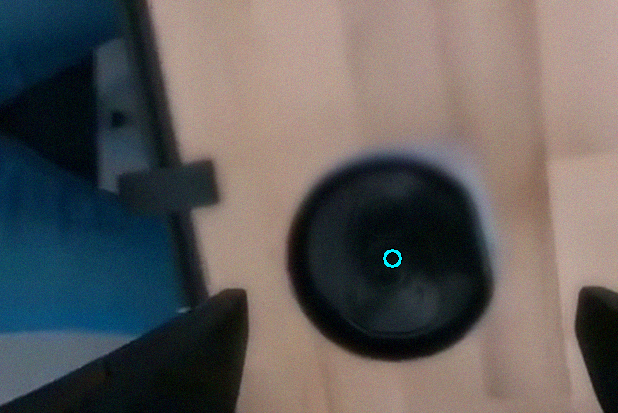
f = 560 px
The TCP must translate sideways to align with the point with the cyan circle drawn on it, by 4 millimeters to the left.
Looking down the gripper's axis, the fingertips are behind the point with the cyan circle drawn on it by 30 millimeters.
